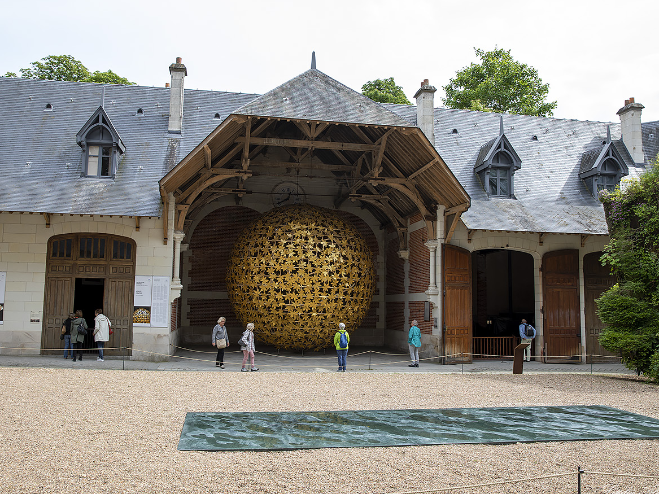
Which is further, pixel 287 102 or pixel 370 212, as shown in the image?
pixel 370 212

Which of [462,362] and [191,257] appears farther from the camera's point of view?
[191,257]

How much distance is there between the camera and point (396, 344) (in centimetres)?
1616

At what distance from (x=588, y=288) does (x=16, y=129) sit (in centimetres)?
1641

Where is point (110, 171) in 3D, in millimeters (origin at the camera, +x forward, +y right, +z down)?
(13148, -5545, -1920)

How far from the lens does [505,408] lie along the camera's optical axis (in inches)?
306

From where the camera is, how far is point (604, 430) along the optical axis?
648 cm

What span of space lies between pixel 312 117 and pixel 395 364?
20.8ft

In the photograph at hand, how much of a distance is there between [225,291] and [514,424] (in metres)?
10.8

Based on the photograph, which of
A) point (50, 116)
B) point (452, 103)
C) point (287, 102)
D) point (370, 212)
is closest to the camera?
point (287, 102)

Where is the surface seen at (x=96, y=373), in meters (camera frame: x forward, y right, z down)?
(10.04, -4.51, 2.45)

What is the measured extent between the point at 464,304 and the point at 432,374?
305cm

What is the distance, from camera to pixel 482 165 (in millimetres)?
15390

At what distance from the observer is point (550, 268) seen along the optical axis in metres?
14.8

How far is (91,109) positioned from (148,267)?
5.65 metres

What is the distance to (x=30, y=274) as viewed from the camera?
40.5 feet

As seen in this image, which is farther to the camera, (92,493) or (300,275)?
(300,275)

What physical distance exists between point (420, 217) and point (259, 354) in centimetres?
575

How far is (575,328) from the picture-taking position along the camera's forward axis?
48.9 feet

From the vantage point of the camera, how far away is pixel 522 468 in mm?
5004

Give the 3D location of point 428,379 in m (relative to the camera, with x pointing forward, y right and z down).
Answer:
(10.70, 1.98, 2.66)

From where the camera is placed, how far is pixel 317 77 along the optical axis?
12.1 m

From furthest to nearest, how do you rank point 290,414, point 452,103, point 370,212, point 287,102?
point 452,103 → point 370,212 → point 287,102 → point 290,414
